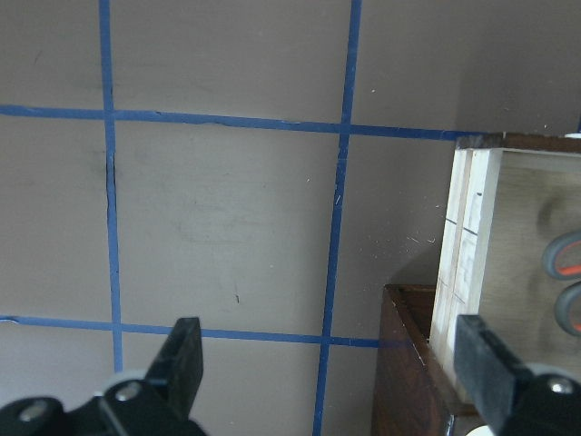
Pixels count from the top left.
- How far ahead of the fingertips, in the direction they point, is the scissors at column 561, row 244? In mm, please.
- Around 174 millimeters forward.
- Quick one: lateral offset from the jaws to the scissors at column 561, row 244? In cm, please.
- Roughly 18.9 centimeters to the right.
